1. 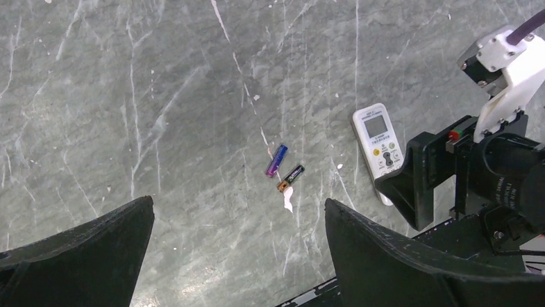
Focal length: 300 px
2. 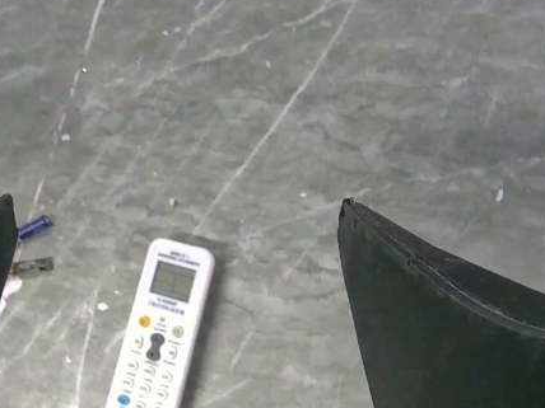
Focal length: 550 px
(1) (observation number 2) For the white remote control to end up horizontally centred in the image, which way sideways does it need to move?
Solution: right
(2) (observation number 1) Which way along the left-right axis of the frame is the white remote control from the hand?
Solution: right
